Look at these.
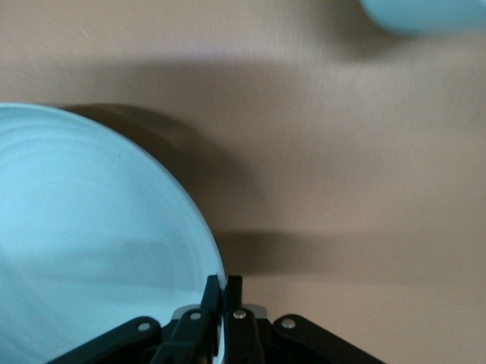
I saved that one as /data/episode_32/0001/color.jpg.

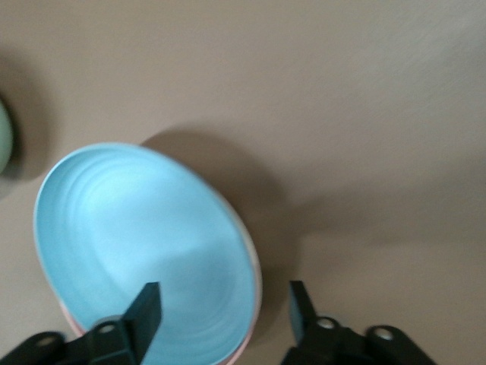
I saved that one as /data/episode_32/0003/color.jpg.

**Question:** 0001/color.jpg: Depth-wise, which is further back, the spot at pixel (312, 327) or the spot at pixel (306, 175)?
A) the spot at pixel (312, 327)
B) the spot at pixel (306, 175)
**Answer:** B

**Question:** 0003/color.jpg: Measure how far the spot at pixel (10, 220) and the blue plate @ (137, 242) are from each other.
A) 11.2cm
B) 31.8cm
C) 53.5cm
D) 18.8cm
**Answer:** D

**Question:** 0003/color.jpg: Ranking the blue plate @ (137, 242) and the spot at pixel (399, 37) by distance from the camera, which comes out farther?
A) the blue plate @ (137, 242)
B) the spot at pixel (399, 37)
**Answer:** A

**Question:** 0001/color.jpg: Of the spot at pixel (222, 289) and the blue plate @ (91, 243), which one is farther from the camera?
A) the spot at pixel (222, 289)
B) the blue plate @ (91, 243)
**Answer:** B

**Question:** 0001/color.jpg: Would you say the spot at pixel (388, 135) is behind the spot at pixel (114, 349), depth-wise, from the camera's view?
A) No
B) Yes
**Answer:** B

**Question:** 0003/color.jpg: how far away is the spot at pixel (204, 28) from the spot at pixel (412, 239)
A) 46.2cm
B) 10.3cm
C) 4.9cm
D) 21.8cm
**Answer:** D

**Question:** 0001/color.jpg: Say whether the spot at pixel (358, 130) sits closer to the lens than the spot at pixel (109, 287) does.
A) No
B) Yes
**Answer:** B

